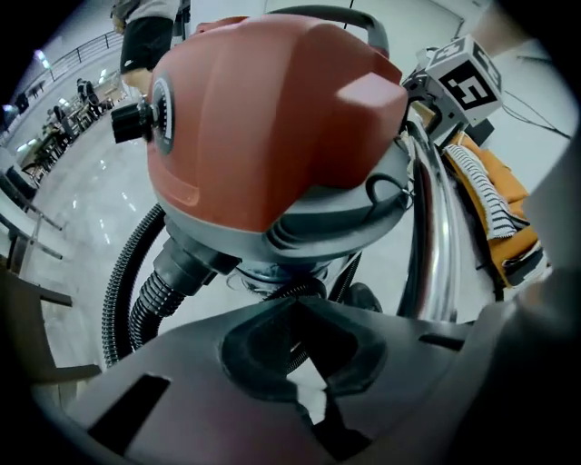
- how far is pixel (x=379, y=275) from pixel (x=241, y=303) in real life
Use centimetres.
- 44.1 cm
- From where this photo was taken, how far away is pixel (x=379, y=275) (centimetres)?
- 40.9 cm
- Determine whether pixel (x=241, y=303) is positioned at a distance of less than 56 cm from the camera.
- yes
